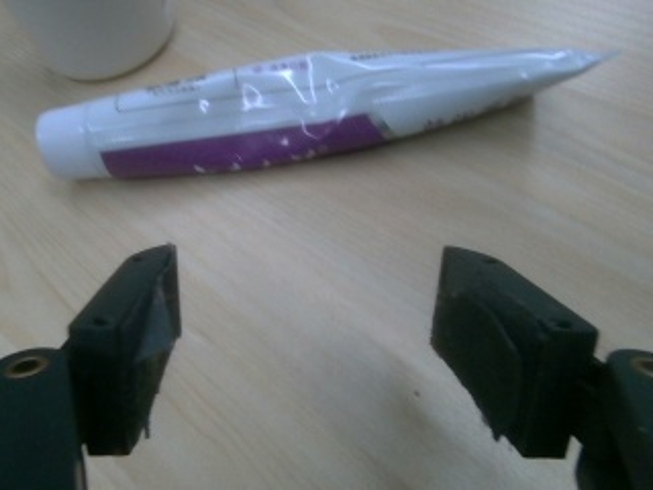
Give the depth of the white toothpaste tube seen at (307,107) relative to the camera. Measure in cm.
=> approx. 16.0 cm
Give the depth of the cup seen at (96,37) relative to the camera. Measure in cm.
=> approx. 19.2 cm
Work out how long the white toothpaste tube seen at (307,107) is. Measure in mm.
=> approx. 192 mm
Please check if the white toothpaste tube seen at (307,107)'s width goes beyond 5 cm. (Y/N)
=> N
